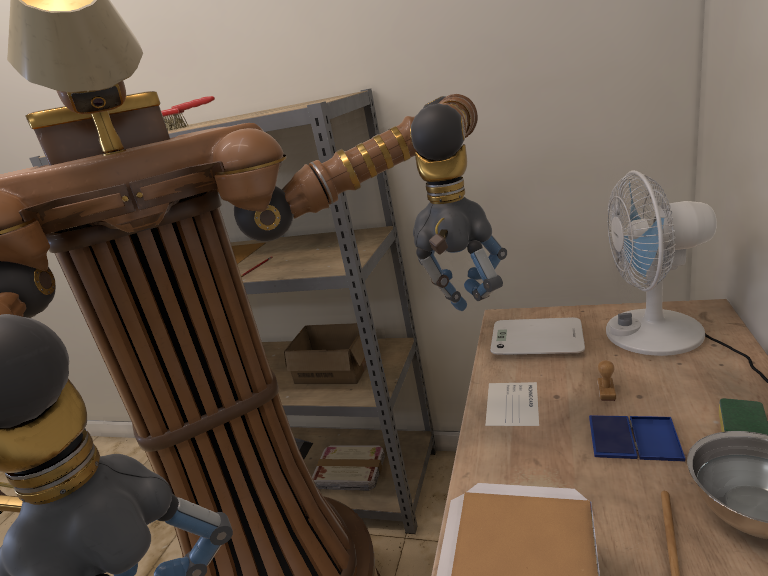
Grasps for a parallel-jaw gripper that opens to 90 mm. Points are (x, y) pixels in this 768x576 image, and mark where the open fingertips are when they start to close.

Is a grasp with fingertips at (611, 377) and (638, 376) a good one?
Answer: No

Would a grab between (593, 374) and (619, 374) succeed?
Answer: Yes

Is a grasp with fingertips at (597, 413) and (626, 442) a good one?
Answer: No

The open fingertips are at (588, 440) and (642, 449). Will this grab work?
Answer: Yes

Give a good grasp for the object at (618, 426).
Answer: [[587, 433], [639, 437]]

